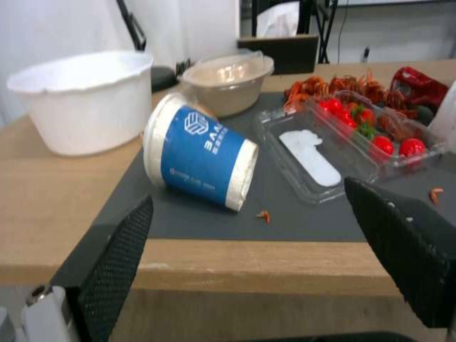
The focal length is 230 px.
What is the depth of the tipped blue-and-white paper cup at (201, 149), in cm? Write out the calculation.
Physical span ≈ 13.5 cm
Edge pixels: (144, 131), (255, 167)
Span in the image = √((255 - 144)² + (167 - 131)²) = 117 px
Depth = focal length · physical span / span in the image = 230 · 13.5 / 117 = 26.5 cm
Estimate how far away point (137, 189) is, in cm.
31.2
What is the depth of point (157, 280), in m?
0.225
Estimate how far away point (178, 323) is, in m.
1.032
